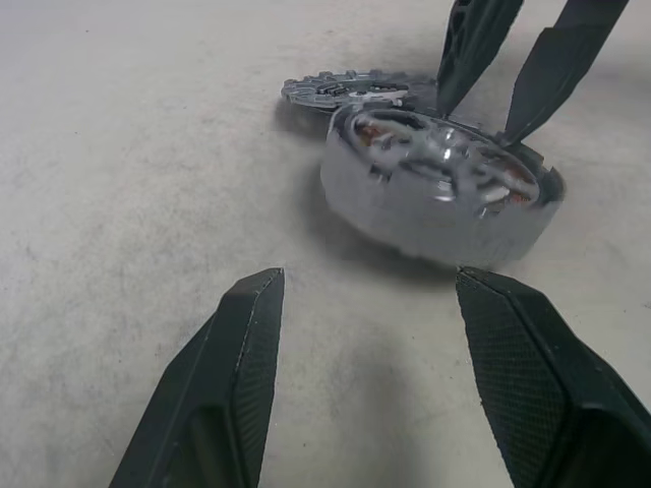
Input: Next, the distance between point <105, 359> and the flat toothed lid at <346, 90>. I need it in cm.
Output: approximately 16.0 centimeters
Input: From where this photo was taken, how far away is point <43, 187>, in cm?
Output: approximately 16.6 centimeters
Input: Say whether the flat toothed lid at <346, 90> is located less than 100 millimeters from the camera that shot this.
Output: no
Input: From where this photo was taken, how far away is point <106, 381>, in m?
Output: approximately 0.110 meters
